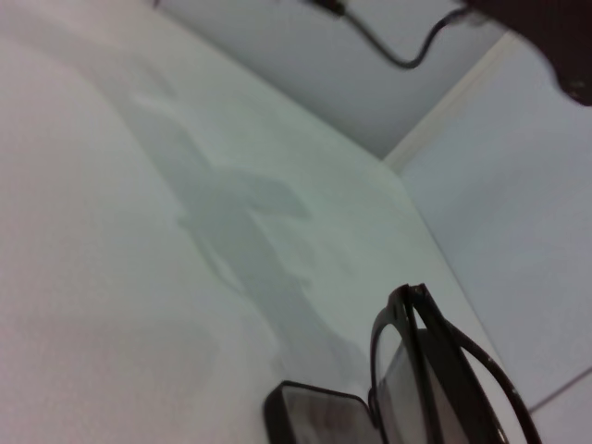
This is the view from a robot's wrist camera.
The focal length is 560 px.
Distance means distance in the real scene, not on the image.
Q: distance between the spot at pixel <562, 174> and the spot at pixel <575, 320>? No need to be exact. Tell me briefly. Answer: I'd say 156 millimetres.
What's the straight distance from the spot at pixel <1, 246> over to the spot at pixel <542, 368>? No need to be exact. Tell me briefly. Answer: About 484 millimetres, straight-line.
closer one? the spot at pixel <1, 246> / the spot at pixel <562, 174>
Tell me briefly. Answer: The spot at pixel <1, 246> is closest.
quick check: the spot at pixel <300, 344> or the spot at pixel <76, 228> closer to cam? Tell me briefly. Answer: The spot at pixel <76, 228> is nearer the lens.
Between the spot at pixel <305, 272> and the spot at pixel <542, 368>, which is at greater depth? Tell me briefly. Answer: the spot at pixel <542, 368>
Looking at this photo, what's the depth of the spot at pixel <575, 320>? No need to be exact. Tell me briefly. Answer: Roughly 536 millimetres.
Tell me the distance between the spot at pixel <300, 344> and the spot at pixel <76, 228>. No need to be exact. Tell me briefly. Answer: My estimate is 147 millimetres.
